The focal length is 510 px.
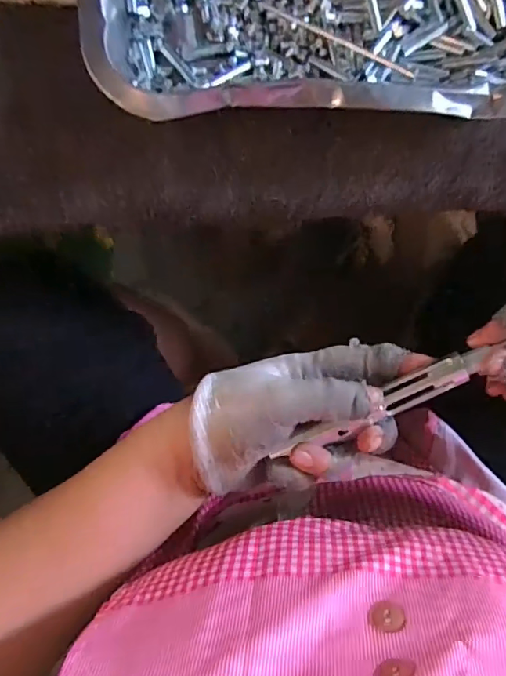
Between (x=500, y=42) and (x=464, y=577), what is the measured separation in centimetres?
27.7

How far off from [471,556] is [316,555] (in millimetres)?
80

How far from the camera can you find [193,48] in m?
0.291

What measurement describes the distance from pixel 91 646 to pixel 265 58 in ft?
0.992

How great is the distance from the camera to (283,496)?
0.373 meters

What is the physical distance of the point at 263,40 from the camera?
0.958 feet

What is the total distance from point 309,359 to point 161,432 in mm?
91

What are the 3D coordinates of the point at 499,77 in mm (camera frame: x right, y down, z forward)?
(135, -134, 270)

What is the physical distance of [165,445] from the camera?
280mm

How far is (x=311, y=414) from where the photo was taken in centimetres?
25.6

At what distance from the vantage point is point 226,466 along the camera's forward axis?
272 mm

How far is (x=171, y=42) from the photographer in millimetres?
290

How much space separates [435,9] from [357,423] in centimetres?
22.1

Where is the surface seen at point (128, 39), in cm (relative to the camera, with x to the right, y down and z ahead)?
(-5.6, -14.3, 28.4)

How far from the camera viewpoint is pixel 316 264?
88.5cm

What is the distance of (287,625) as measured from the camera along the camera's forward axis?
0.208 m

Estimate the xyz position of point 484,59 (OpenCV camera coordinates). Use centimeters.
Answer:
(12.8, -14.4, 27.4)
